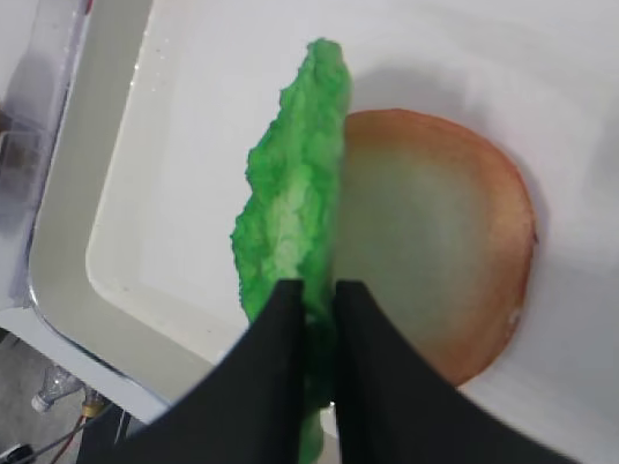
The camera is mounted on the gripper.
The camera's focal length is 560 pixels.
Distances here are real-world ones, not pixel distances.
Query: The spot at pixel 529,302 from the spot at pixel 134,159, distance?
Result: Around 173 millimetres.
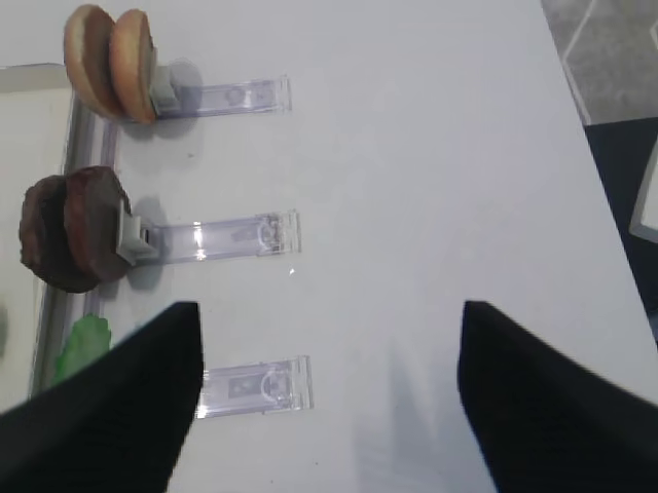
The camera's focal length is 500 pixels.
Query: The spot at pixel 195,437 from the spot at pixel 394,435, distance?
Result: Around 146 millimetres.
